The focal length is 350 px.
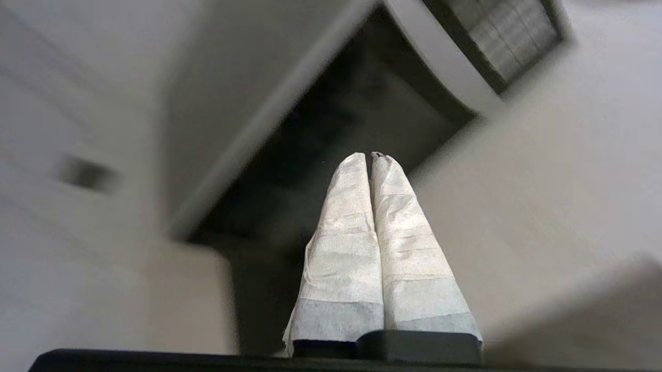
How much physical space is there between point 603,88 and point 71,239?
1243 millimetres

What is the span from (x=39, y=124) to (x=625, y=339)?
0.99 meters

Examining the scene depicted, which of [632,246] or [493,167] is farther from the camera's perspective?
[493,167]

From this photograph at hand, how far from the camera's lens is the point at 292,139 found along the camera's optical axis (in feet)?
1.24

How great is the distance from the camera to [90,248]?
1042mm

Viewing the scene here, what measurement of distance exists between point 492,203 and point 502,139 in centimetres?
8.3

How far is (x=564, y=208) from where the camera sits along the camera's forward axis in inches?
14.64

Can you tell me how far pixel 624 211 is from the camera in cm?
33.7

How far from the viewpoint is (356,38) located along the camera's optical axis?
308mm

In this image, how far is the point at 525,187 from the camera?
40.5 centimetres

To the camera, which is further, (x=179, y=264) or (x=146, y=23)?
(x=179, y=264)

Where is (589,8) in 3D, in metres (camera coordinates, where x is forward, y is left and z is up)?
(0.402, -0.308, 0.211)

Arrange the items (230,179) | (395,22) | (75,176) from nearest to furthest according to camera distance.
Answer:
(395,22) < (230,179) < (75,176)

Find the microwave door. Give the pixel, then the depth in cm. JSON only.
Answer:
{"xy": [360, 108], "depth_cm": 37.5}

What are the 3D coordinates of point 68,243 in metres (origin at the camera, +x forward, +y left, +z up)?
(0.999, 0.761, -0.166)

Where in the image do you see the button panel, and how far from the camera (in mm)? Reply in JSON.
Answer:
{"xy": [504, 33], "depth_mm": 356}

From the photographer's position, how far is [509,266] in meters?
0.40

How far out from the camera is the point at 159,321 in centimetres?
101.7

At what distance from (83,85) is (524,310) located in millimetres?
826
